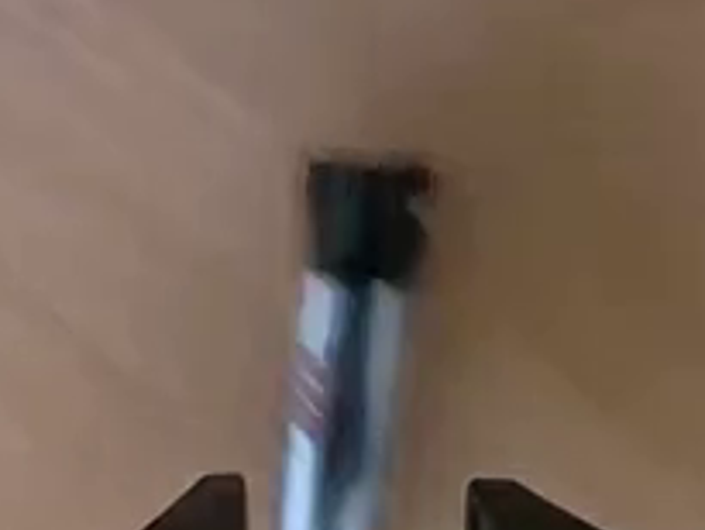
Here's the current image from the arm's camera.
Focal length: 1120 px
how far between the spot at pixel (514,524) and the spot at pixel (84,500)
A: 12 centimeters
B: 21 centimeters
C: 7 centimeters
D: 4 centimeters

C

how far between the spot at pixel (60,369) and the spot at pixel (655,483)
A: 7 centimeters
B: 29 centimeters
C: 57 centimeters
D: 15 centimeters

A

how far between the spot at pixel (225,400) and the spot at pixel (496,318)
A: 17 centimeters
B: 8 centimeters
C: 3 centimeters

C

